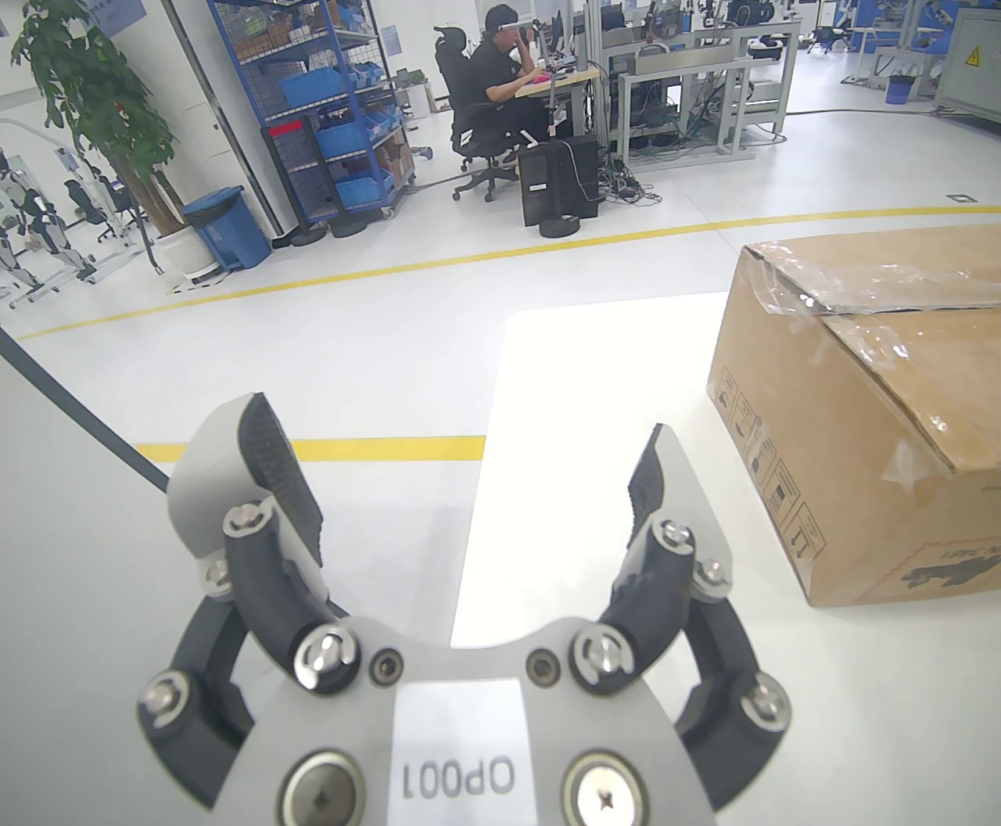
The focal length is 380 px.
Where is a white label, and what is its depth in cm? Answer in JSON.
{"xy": [460, 766], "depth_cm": 4.9}
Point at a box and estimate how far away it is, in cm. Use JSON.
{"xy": [856, 374], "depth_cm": 19.3}
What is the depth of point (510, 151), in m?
3.142
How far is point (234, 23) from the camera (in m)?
2.358
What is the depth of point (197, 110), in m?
2.553
